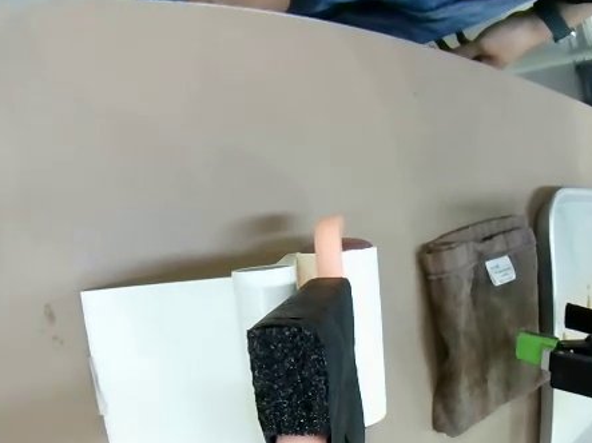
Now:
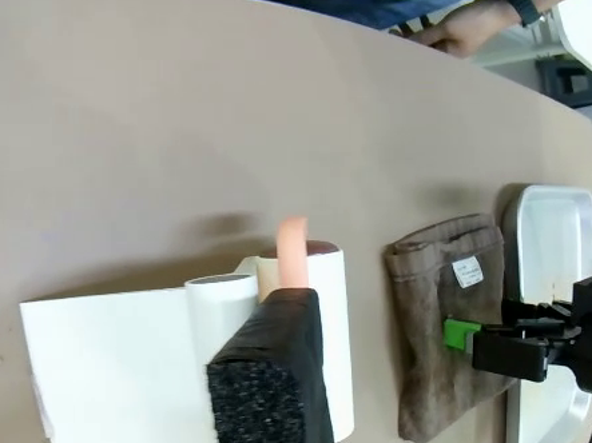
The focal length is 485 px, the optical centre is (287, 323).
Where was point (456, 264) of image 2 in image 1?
[489, 263]
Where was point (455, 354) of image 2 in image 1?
[488, 351]
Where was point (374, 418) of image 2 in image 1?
[408, 410]
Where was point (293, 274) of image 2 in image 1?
[328, 265]
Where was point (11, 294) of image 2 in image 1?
[72, 283]
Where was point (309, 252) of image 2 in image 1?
[344, 248]
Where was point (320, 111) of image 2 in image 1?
[356, 118]
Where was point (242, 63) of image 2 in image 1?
[282, 74]
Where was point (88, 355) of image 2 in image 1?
[142, 338]
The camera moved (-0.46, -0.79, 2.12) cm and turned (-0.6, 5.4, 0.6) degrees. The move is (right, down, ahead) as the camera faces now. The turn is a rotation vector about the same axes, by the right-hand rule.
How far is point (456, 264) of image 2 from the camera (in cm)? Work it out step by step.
In image 1: (489, 263)
Lens distortion: too large to triangulate
Estimated depth ≈ 38.2 cm
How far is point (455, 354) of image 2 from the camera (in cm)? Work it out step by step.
In image 1: (488, 351)
Lens distortion: too large to triangulate
Estimated depth ≈ 39.5 cm
